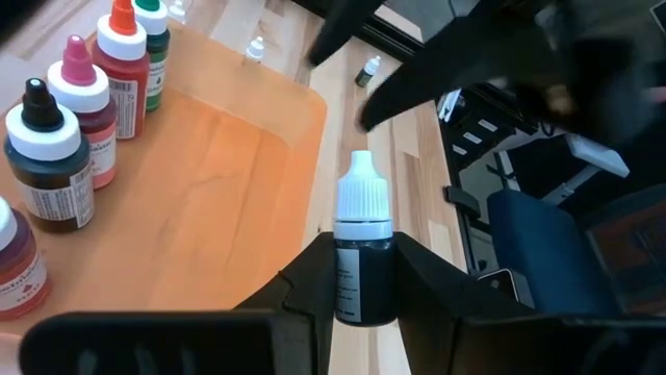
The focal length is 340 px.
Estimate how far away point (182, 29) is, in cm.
28.6
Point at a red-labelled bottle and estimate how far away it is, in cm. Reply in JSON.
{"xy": [121, 57], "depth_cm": 21.5}
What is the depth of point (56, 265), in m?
0.214
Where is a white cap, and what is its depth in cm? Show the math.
Location: (364, 204)
Endpoints: (363, 151), (363, 221)
Apparent size = 221 − 151 = 70 px
Actual size ≈ 2.1 cm
Depth = focal length × actual size ÷ apparent size = 340 × 2.1 ÷ 70 = 10.2 cm
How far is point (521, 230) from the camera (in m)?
1.031
